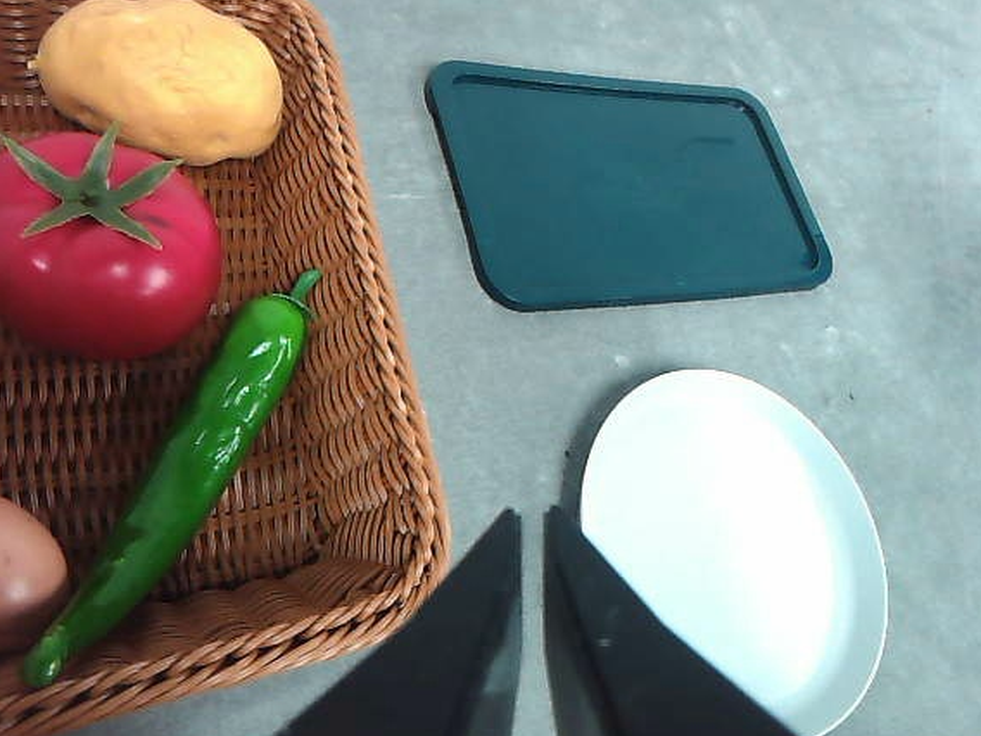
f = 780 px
Give the depth of the green pepper relative to the camera. Give it in cm. Answer: 28.3 centimetres
How far across, left or right, is the green pepper from the jaws, in cm? Answer: Left by 12.3 centimetres
